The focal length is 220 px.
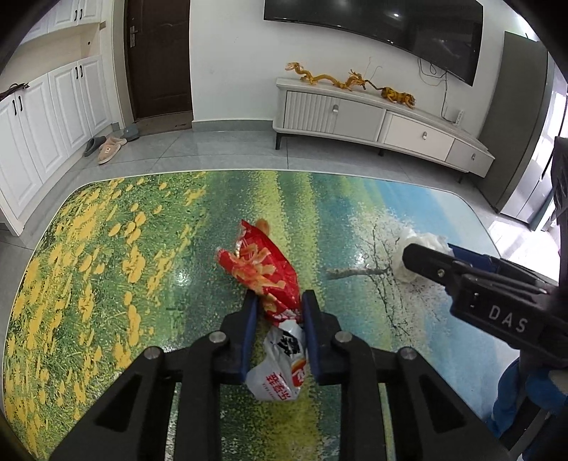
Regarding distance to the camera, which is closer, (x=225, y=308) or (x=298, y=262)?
(x=225, y=308)

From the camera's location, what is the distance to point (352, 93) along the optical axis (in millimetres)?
1002

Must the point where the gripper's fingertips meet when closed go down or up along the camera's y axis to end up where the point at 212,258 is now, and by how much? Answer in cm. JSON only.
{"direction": "up", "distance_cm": 2.1}

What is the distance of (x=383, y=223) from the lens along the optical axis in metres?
0.187

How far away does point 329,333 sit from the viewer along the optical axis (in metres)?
0.082

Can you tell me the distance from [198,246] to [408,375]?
152mm

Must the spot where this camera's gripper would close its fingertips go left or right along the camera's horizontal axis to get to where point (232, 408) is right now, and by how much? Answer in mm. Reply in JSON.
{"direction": "left", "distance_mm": 26}

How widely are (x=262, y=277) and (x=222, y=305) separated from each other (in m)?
0.040

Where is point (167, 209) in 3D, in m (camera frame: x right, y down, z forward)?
(-0.104, -0.027, 0.180)

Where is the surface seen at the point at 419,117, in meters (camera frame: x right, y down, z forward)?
(0.863, -0.760, 0.996)

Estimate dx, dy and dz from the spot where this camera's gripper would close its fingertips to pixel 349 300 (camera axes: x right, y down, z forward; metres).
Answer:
(0.046, 0.006, 0.005)

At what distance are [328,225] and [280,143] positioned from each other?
1278 mm

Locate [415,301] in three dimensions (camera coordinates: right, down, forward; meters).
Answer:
(0.100, 0.047, 0.136)

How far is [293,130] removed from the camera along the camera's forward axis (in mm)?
1135

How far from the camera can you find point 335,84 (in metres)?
1.051

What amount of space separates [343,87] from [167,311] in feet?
4.613

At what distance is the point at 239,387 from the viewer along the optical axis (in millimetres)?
97

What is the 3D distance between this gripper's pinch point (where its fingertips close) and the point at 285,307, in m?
0.027

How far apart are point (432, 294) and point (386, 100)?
1.404 metres

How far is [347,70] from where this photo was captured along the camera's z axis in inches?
40.98

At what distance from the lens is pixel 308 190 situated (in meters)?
0.208

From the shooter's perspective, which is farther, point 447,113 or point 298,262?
point 447,113

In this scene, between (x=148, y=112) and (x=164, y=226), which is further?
(x=148, y=112)

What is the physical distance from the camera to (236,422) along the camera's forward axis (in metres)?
0.083

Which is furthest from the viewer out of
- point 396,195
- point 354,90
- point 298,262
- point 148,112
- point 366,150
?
point 148,112

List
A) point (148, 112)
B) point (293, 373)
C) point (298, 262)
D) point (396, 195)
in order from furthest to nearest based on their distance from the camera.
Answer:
1. point (148, 112)
2. point (396, 195)
3. point (298, 262)
4. point (293, 373)

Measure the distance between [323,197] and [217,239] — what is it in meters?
0.105
